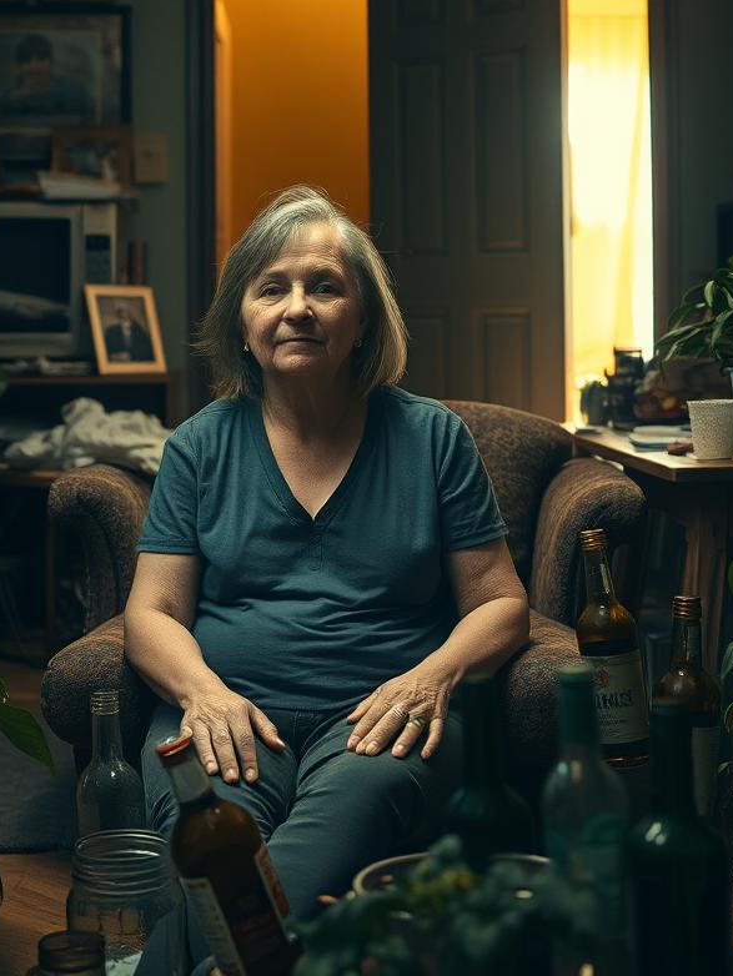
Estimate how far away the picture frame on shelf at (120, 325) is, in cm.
428.9
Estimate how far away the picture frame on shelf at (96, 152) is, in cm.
465.2
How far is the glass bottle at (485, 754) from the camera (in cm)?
94.2
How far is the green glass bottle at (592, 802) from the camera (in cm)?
84.5
